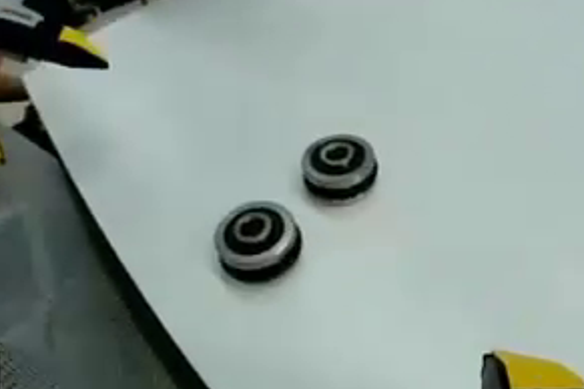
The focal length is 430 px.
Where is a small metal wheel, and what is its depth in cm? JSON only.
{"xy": [257, 237], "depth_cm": 20.2}
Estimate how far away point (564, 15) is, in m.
0.324
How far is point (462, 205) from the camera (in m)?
0.203
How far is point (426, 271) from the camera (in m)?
0.181
